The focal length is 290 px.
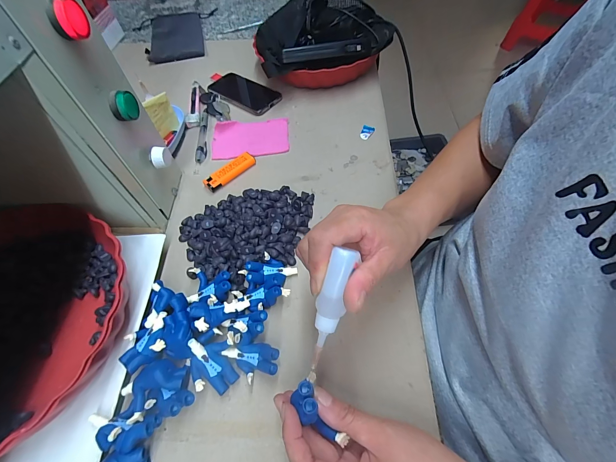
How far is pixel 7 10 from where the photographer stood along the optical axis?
0.654 ft

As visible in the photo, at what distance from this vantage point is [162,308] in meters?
0.298

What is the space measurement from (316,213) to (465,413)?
0.264 m

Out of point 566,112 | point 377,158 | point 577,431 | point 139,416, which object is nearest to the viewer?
point 577,431

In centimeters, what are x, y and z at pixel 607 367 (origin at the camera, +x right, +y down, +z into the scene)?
(17.3, 7.9, 17.0)

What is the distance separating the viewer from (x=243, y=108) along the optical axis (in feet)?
1.731

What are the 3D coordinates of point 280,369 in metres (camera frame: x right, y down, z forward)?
(-0.027, 0.135, 0.287)

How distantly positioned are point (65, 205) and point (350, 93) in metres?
0.467

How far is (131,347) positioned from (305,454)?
19.5 cm

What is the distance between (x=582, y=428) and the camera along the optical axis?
6.83 inches

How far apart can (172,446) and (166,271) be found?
0.601ft

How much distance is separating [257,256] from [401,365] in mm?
192

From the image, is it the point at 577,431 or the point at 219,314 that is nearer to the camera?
the point at 577,431

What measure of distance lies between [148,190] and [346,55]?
15.18 inches

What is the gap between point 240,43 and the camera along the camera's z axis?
682mm

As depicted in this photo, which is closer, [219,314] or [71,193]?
[219,314]

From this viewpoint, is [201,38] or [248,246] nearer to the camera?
[248,246]

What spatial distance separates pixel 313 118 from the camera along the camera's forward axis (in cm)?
50.1

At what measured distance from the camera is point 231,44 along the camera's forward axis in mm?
682

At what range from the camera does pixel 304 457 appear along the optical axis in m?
0.201

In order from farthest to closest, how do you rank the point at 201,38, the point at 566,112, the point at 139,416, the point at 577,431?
the point at 201,38
the point at 139,416
the point at 566,112
the point at 577,431

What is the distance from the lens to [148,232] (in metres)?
0.371

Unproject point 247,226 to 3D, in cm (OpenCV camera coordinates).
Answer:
(-7.4, -0.5, 36.0)
